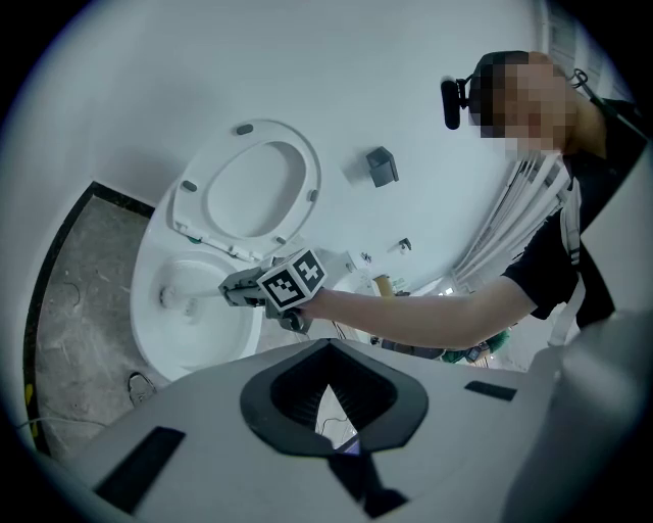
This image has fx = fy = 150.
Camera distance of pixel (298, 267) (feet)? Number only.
0.7

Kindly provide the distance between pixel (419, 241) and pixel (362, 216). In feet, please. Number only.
3.7

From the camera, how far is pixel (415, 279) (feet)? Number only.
11.7

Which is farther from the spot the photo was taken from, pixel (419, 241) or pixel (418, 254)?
pixel (418, 254)

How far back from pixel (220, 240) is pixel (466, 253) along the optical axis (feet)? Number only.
9.7

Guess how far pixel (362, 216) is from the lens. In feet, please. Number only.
3.7

